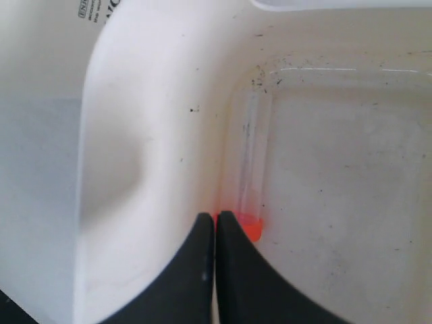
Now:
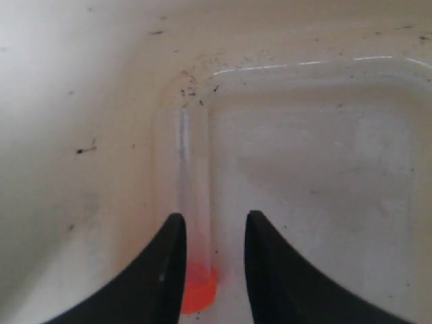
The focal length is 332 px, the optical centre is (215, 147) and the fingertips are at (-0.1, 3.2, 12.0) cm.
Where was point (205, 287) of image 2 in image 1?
[254, 228]
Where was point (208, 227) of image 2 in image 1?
[260, 186]
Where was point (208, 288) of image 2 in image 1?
[257, 229]
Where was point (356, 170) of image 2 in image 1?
[381, 152]
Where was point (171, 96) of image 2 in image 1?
[244, 84]
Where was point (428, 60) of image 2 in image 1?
out of view
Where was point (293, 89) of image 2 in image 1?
[340, 88]
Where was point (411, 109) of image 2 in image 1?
[429, 112]
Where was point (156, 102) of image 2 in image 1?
[235, 86]
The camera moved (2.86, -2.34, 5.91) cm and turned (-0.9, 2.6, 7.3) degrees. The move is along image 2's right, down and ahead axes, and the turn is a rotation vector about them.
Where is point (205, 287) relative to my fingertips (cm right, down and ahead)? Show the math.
Match in image 1: (254, 228)
Lens distortion: small
Corrected for the turn = (254, 228) rotated by (0.9, -2.6, -7.3) degrees = (248, 218)
Parallax in y = 218 - 287 = -69 px
Pixels from centre = 218 - 147 = 71 px
Depth = (focal length * move down - pixels from centre * move ahead) / parallax = (332 * (-2.34) - 71 * 5.91) / (-69) = (-776.88 - 419.61) / (-69) = -1196.49 / (-69) = 17.3 cm
Right of the camera = (x - centre x) * depth / focal length = (205 - 215) * 17.3 / 332 = -0.5 cm
Down from the camera = (y - centre y) * depth / focal length = (287 - 147) * 17.3 / 332 = 7.3 cm
Offset = (right, down, depth) - fingertips = (-0.5, 7.3, 17.3) - (-0.1, 3.2, 12.0) = (-0.4, 4.1, 5.3) cm
Is that point where the fingertips would close? no
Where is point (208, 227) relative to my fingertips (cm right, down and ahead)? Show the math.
Match in image 1: (260, 186)
Lens distortion: small
Corrected for the turn = (260, 186) rotated by (0.9, -2.6, -7.3) degrees = (249, 176)
Parallax in y = 176 - 227 = -51 px
Pixels from centre = 176 - 147 = 29 px
Depth = (focal length * move down - pixels from centre * move ahead) / parallax = (332 * (-2.34) - 29 * 5.91) / (-51) = (-776.88 - 171.39) / (-51) = -948.27 / (-51) = 18.6 cm
Right of the camera = (x - centre x) * depth / focal length = (208 - 215) * 18.6 / 332 = -0.4 cm
Down from the camera = (y - centre y) * depth / focal length = (227 - 147) * 18.6 / 332 = 4.5 cm
Offset = (right, down, depth) - fingertips = (-0.4, 4.5, 18.6) - (-0.1, 3.2, 12.0) = (-0.3, 1.3, 6.6) cm
Is that point where the fingertips would close? no
